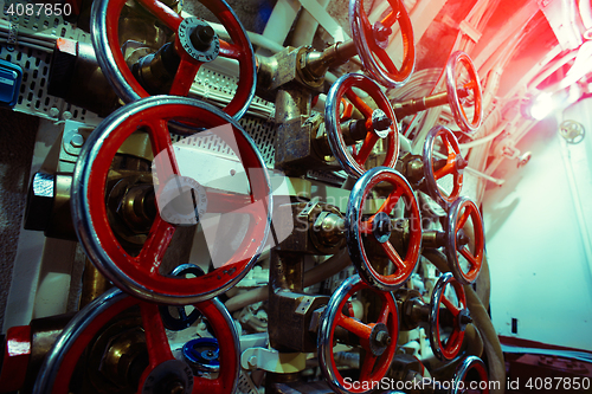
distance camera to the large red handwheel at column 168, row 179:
47.2 cm
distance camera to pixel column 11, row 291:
66.4 cm
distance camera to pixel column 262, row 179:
52.2 cm
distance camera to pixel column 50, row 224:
50.7 cm
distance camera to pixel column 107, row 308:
45.3 cm
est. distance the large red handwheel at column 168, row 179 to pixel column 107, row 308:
17.1 cm
